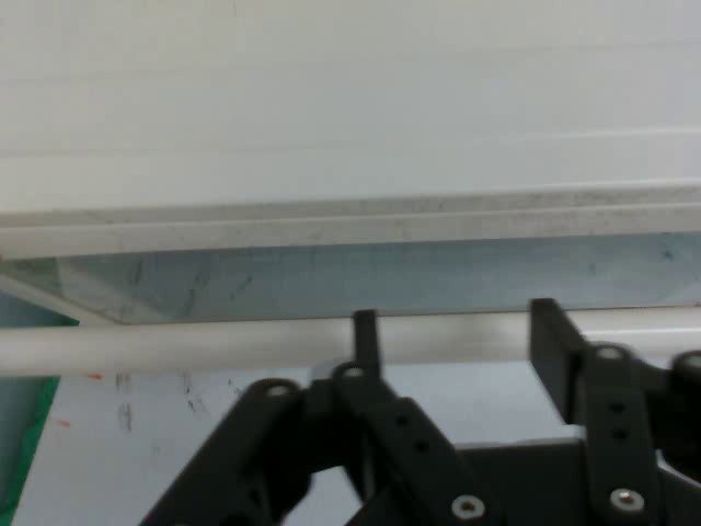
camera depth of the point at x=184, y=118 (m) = 0.227
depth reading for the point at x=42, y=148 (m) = 0.228
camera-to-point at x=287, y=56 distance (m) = 0.231
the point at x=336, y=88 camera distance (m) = 0.225
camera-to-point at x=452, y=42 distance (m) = 0.226
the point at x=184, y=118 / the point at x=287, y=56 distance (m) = 0.042
